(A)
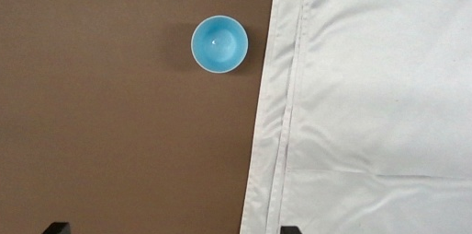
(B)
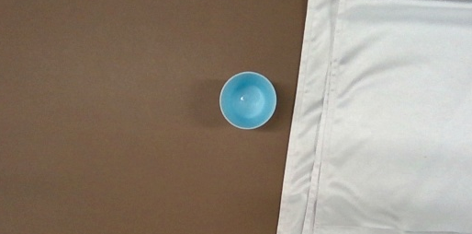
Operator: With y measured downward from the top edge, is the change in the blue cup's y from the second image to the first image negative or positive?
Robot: Negative
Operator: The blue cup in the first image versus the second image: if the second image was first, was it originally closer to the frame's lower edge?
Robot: Yes
